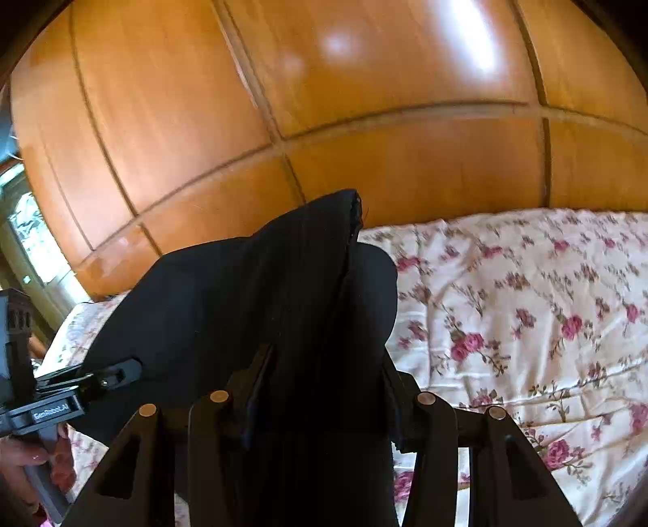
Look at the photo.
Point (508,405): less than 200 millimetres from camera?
yes
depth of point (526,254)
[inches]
Approximately 7.6 inches.
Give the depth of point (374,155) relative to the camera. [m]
Estimated at 0.285 metres.
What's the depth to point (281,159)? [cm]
31.4 centimetres.
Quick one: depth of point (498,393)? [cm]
11.8 centimetres.
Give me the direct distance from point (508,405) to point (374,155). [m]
Estimated: 0.301 metres.
